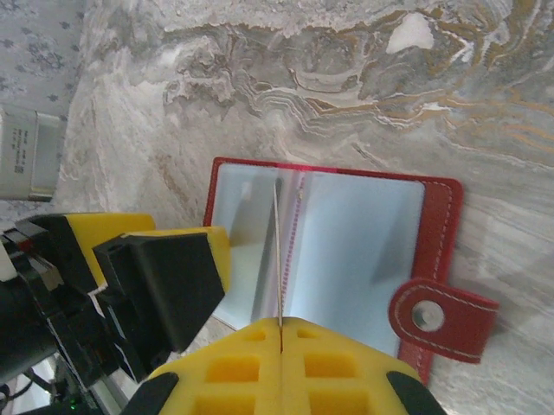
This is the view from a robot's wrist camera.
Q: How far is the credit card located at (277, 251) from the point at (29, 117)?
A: 13.3 centimeters.
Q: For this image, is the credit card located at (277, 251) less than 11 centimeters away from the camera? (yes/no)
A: No.
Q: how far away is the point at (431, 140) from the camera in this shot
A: 14.0 centimeters.
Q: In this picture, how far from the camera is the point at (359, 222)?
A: 15.9 centimeters.
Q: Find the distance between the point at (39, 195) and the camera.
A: 15.6 centimeters.
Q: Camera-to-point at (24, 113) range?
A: 14.9 centimeters.
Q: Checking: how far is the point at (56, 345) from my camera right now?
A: 16.4 centimeters.
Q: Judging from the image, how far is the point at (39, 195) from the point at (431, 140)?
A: 17.7 centimeters.
